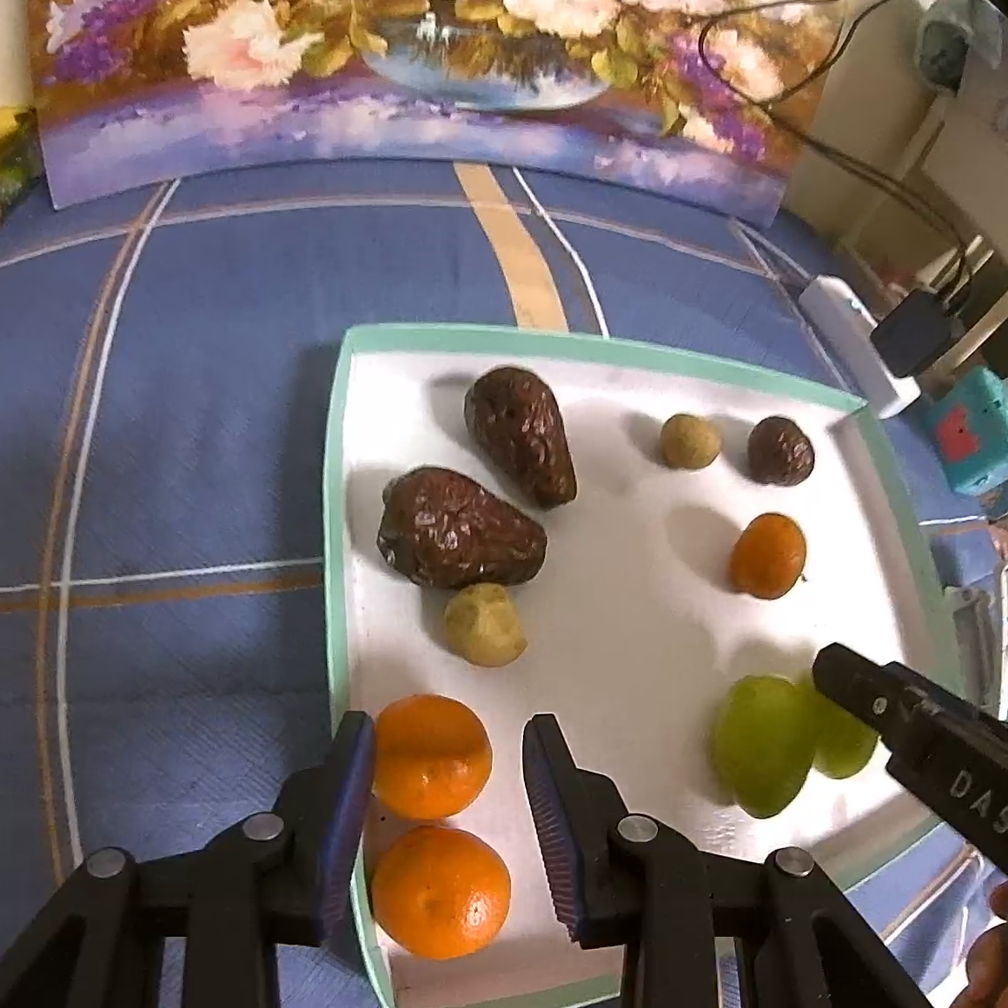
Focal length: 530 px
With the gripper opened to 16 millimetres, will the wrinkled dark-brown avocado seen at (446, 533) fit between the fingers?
nope

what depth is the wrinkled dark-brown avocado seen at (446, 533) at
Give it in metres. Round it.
roughly 0.15 metres

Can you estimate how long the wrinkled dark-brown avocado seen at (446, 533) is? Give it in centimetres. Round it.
roughly 5 centimetres

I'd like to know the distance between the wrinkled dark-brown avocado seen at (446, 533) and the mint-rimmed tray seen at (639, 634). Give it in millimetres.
roughly 82 millimetres

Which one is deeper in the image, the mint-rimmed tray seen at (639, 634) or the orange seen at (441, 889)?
the mint-rimmed tray

